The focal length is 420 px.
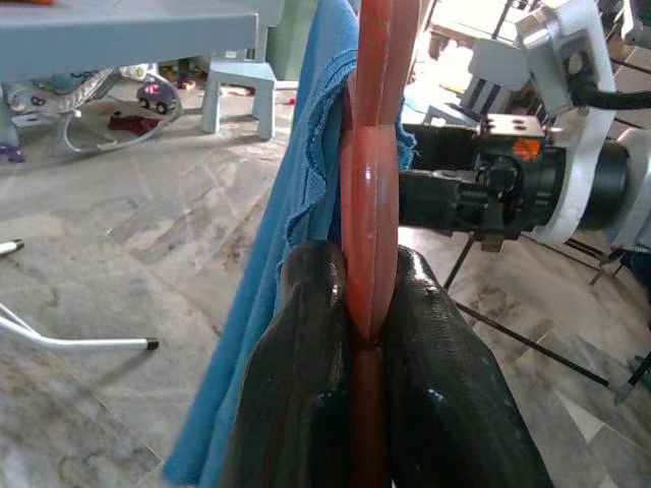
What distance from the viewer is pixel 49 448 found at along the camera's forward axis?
2.457 feet

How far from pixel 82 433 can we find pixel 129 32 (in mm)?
733

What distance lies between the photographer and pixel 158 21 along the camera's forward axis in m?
0.426

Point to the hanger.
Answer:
[372,183]

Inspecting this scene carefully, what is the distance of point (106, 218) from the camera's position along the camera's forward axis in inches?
48.63

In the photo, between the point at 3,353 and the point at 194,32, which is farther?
the point at 3,353

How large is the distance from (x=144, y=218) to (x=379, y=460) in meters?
1.351

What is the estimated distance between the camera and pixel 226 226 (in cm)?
134.8

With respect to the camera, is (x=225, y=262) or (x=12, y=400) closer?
(x=12, y=400)

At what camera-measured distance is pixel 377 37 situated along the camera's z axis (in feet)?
0.207

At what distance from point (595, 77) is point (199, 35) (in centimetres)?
44.7

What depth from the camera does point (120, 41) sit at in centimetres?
40.2

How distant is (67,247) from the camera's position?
1108 millimetres

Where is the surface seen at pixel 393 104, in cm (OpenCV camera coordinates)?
(1.1, -2.3, 6.9)

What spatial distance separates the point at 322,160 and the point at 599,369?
4.911 ft

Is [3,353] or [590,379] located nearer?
[3,353]

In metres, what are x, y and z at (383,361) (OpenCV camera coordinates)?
(0.009, 0.020, 0.068)

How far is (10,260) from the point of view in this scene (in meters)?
1.029
